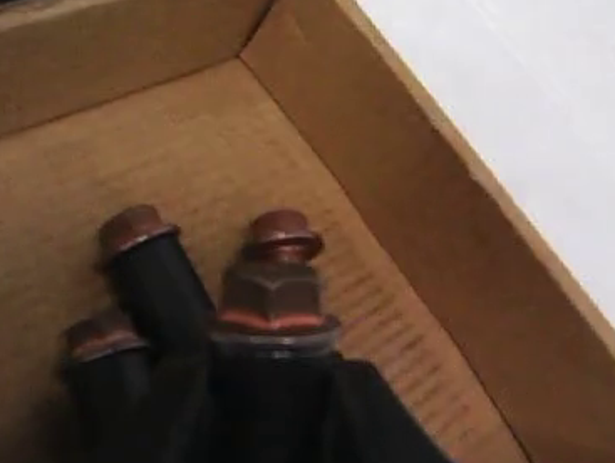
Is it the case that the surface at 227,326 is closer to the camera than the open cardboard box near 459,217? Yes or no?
yes
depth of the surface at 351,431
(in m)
0.097 metres.
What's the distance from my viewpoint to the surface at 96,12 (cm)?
The camera is 17.8 centimetres from the surface at 96,12.
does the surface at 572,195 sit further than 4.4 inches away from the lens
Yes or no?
yes
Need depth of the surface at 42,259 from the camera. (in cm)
Its depth is about 18.4 centimetres.
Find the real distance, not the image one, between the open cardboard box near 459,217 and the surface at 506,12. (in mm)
~132 millimetres
